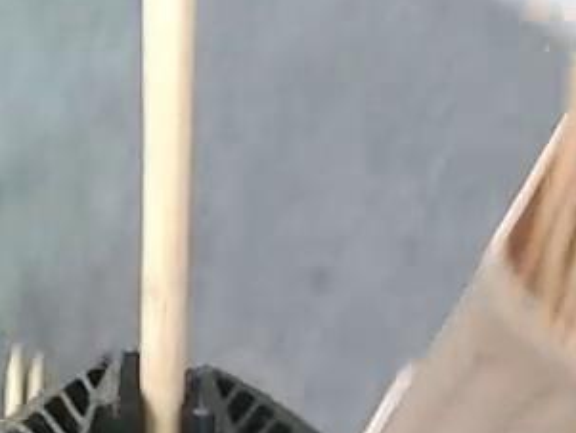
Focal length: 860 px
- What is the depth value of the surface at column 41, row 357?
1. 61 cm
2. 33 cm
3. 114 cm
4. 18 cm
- 2
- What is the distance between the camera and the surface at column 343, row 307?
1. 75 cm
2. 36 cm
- 2
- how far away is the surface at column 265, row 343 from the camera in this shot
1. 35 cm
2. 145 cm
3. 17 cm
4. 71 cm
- 1
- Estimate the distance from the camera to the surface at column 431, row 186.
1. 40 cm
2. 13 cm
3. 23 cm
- 1
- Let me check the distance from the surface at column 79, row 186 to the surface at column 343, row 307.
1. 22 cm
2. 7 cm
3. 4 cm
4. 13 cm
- 4
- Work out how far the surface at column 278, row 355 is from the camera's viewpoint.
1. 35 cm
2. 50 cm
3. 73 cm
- 1
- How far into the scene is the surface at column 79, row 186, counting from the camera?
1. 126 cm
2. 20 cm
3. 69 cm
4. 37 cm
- 4
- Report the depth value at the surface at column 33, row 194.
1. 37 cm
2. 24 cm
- 1
